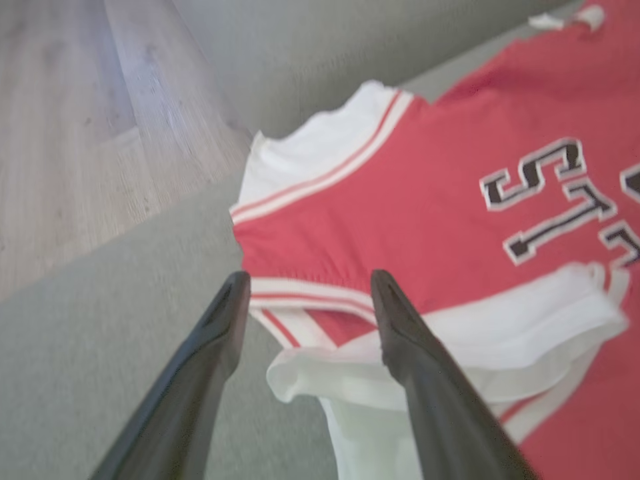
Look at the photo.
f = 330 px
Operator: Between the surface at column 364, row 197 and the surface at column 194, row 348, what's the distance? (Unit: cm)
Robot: Roughly 15.5 centimetres in a straight line.
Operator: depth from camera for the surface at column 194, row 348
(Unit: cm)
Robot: Roughly 7.3 centimetres.
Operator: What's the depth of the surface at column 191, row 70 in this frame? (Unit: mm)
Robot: Close to 1030 millimetres.
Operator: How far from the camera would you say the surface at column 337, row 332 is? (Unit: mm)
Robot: It's about 168 millimetres away.
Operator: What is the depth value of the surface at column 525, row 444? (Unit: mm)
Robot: Depth: 122 millimetres.
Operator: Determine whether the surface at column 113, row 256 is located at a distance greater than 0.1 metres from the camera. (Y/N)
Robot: Y.
